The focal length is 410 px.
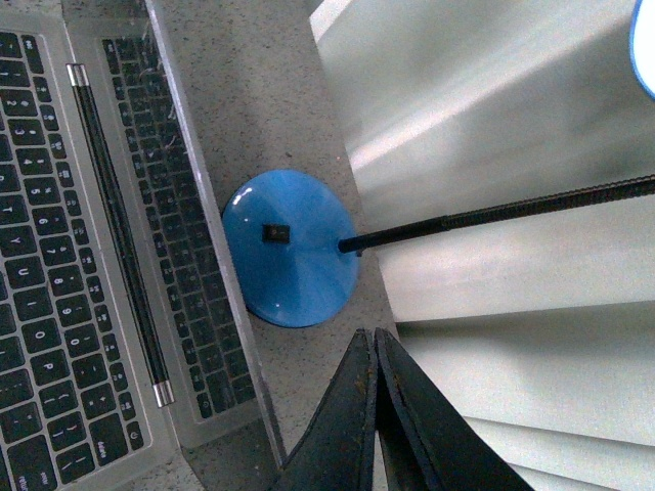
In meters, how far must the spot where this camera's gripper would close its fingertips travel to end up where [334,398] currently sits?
0.030

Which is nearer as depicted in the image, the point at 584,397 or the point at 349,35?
the point at 584,397

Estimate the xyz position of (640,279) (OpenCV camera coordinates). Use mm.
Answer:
(198, 19, 256)

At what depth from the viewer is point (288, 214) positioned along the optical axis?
0.343 meters

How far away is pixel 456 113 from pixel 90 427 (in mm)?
337

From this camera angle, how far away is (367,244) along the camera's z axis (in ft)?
1.108

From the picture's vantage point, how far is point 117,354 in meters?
0.257

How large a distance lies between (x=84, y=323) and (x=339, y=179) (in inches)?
10.34

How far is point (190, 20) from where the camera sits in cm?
34.8

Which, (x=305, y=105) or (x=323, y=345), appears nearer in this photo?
(x=323, y=345)

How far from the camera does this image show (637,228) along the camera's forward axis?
250 mm

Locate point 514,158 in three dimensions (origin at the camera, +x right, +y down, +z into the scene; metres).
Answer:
(0.149, -0.074, 0.324)

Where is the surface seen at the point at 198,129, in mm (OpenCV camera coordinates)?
(-106, -99, 332)

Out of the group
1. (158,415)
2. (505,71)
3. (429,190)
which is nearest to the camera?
(158,415)

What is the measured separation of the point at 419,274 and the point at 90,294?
0.273 metres

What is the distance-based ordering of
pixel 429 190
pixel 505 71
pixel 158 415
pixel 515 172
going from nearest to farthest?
pixel 158 415, pixel 505 71, pixel 515 172, pixel 429 190

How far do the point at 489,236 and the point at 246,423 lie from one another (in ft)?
0.794

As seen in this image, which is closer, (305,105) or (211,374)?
(211,374)

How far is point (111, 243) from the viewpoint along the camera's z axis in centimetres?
26.9

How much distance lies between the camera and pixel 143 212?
28.7cm

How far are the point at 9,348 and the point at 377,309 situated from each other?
0.298 metres

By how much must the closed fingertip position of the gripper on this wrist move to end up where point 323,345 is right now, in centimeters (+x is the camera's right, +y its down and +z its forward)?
(-1.2, 6.3, 26.6)

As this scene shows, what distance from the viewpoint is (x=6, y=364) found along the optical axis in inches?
8.75

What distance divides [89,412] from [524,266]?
1.019 ft

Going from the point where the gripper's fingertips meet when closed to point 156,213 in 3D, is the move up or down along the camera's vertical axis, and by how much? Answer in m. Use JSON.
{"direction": "up", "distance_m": 0.049}

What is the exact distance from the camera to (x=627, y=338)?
0.936ft

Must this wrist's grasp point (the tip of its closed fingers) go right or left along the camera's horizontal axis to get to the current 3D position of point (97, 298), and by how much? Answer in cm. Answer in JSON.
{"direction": "left", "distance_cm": 15.4}
